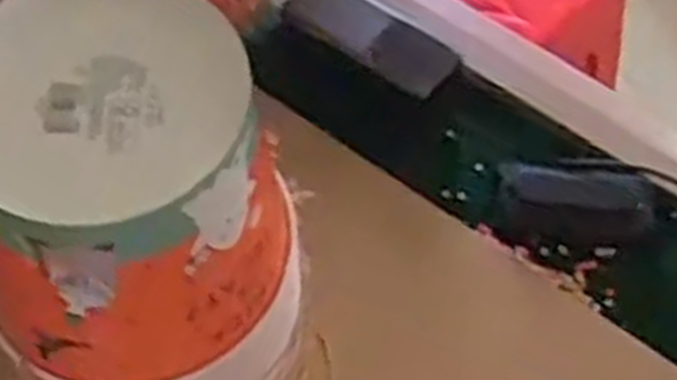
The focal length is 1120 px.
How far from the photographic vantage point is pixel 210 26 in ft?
1.569

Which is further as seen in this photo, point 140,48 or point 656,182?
point 656,182

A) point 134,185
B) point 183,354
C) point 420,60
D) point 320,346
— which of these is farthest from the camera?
point 420,60

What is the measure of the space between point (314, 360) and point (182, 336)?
0.650ft

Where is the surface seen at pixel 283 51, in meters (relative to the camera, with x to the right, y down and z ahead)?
(-0.038, -0.097, 0.786)

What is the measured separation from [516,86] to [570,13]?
0.330 metres

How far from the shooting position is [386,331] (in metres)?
0.715

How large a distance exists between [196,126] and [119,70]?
46 mm

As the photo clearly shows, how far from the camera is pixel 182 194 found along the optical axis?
434 millimetres

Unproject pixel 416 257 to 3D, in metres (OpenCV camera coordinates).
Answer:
(0.051, 0.045, 0.742)

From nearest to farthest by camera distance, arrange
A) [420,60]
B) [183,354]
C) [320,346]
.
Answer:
[183,354]
[320,346]
[420,60]

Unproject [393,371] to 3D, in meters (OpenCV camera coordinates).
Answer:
(0.034, 0.114, 0.703)

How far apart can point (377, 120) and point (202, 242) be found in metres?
0.332

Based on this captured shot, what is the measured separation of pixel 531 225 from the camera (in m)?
0.757

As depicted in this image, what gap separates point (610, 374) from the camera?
70.0cm

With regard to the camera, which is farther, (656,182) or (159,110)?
(656,182)

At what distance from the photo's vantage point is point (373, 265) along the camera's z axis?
735 mm

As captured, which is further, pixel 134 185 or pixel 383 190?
pixel 383 190

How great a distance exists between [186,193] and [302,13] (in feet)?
1.271

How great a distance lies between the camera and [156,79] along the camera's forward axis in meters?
0.468

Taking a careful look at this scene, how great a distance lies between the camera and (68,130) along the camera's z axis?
1.497 feet

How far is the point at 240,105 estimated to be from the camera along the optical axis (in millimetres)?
455

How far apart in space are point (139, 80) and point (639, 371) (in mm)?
388
